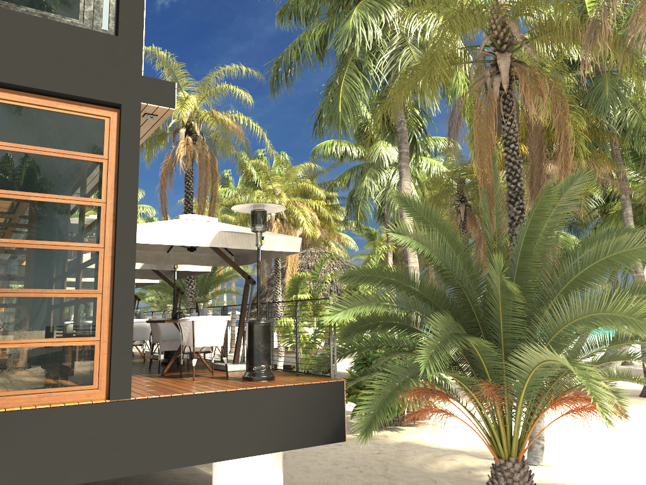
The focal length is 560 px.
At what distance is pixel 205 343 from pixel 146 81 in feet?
10.6

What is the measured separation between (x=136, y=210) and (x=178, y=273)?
275 inches

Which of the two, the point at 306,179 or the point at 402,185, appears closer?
the point at 402,185

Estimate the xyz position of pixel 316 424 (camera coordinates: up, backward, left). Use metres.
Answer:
(-2.22, -6.44, 0.08)

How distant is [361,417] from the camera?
606 centimetres

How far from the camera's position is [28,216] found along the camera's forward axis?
5.21 metres

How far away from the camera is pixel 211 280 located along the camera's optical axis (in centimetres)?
2242

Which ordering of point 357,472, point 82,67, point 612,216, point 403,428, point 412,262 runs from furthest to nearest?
point 612,216
point 412,262
point 403,428
point 357,472
point 82,67

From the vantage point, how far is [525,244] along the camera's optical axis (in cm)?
704

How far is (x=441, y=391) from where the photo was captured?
789 centimetres

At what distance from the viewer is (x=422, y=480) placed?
8.64 meters

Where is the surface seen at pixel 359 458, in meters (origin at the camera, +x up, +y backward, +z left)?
(-4.05, -9.99, -0.66)

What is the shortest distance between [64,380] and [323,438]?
9.55 feet

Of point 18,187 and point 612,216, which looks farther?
point 612,216

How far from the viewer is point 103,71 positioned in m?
5.68

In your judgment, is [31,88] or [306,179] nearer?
[31,88]

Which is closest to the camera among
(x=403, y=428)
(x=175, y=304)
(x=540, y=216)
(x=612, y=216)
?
(x=540, y=216)

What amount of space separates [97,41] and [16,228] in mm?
2048

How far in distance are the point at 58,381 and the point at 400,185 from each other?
1164 cm

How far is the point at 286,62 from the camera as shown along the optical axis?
55.1 feet

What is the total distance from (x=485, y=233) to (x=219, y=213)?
39362 millimetres

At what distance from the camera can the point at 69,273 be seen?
17.5 feet

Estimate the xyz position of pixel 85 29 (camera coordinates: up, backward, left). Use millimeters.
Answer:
(2040, -5643, 2396)
